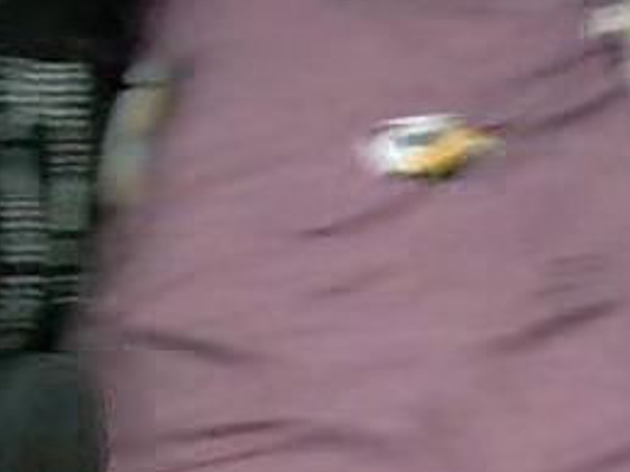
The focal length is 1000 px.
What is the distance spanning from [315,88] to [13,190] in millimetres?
404

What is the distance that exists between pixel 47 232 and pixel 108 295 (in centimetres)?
44.2

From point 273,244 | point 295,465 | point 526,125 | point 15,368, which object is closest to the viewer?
point 15,368

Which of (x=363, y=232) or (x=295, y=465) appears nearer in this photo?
(x=295, y=465)

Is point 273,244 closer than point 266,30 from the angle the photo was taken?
Yes

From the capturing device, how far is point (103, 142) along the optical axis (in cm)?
110.4

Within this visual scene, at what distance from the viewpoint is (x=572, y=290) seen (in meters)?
0.648

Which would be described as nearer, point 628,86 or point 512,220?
point 512,220

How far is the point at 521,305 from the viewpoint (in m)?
0.633

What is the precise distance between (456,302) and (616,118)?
31.9cm

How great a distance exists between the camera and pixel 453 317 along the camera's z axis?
62.2cm

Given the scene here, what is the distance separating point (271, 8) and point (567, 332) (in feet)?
1.585

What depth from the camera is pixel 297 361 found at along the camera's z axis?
576 mm

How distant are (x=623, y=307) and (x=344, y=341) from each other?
191mm

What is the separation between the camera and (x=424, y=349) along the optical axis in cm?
59.4

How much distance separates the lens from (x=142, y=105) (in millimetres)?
963

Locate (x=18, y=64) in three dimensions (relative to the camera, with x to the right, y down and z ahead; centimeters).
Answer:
(-31.6, -18.0, 108.9)

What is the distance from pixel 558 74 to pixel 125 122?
43.0 centimetres

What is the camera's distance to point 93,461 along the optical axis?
0.334 ft

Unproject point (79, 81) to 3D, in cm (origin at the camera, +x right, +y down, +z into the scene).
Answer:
(-25.3, -16.3, 109.4)

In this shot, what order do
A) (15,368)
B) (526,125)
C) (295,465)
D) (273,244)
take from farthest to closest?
(526,125) > (273,244) > (295,465) > (15,368)

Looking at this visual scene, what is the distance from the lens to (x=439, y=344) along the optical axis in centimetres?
59.7

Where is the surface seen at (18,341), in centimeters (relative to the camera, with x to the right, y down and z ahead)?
(-33.0, 11.9, 110.0)
